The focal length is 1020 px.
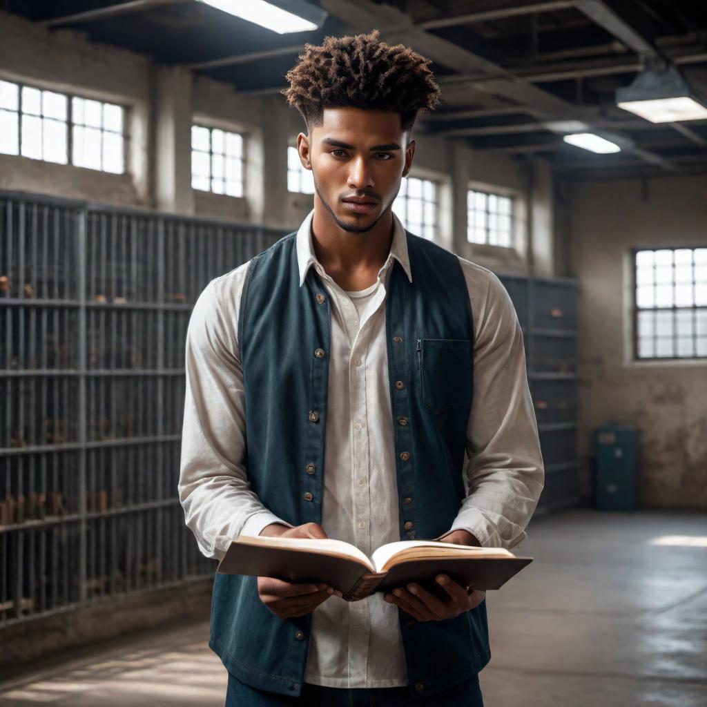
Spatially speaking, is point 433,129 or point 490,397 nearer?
point 490,397

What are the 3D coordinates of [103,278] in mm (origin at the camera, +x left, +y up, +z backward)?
(1657, 496, -6750)

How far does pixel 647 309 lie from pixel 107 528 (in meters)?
8.27

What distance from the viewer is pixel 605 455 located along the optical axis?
12.6 meters

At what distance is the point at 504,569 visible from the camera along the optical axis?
162 centimetres

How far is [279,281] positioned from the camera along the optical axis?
189 centimetres

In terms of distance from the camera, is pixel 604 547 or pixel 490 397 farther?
pixel 604 547

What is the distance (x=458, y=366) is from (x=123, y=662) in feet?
16.1

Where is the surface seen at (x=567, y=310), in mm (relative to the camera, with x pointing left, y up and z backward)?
(-2681, 541, -12789)

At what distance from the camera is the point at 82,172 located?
7152 mm

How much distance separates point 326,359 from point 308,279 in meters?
0.16

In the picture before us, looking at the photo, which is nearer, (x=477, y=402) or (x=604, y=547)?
(x=477, y=402)

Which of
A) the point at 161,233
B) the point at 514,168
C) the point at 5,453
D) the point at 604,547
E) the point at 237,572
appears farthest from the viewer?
the point at 514,168

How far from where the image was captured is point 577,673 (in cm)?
572

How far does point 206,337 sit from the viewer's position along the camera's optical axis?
6.14ft

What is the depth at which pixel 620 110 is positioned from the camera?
9.66 m

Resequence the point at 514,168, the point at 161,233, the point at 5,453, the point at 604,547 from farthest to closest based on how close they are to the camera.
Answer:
the point at 514,168 → the point at 604,547 → the point at 161,233 → the point at 5,453

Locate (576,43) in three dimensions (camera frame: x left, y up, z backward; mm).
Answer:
(-1744, 2425, -7984)

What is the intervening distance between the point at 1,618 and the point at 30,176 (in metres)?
2.82

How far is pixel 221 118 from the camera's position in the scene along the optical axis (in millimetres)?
8234

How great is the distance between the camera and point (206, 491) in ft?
5.93

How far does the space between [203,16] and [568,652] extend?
4.85 m

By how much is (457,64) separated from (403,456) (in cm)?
662
